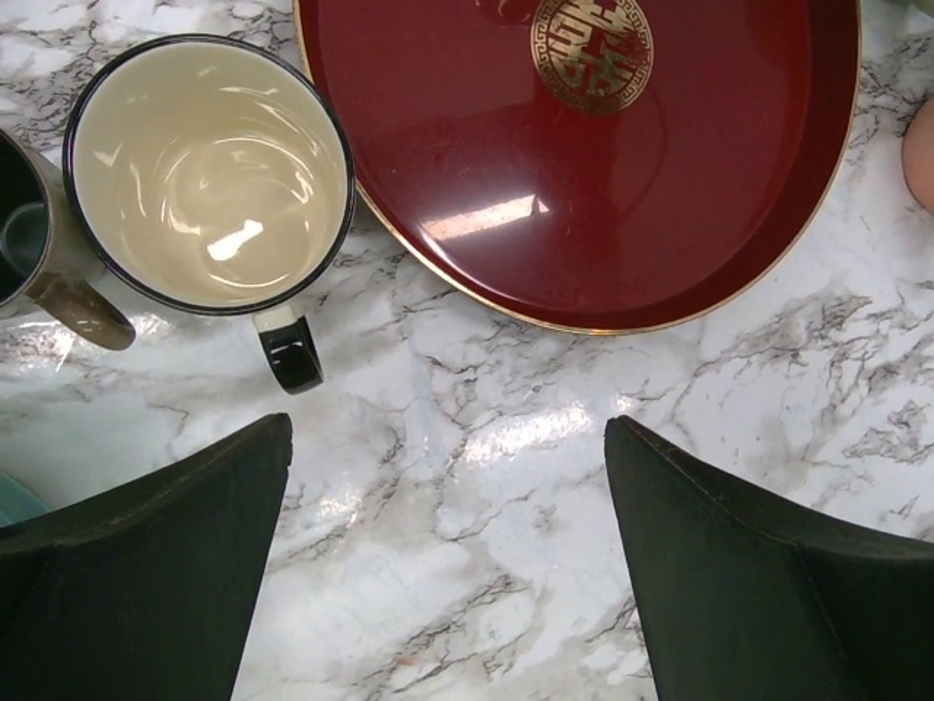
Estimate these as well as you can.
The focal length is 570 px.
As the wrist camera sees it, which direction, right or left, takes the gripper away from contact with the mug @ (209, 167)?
right
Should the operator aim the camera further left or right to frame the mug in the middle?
left
